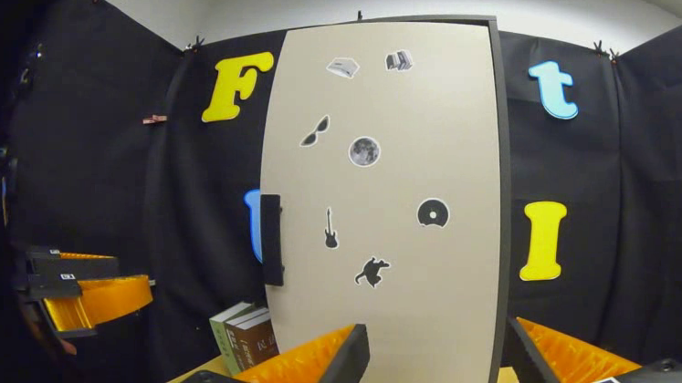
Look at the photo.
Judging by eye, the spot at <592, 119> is 75.0 centimeters from the camera.
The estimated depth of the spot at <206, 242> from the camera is 95.8 centimeters.
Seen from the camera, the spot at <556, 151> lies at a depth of 78.3 centimeters.
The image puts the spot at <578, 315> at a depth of 71.1 centimeters.
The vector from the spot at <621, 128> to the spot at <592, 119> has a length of 16.6 centimeters.
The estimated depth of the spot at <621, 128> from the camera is 72.6 centimeters.
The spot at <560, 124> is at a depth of 78.0 centimeters.
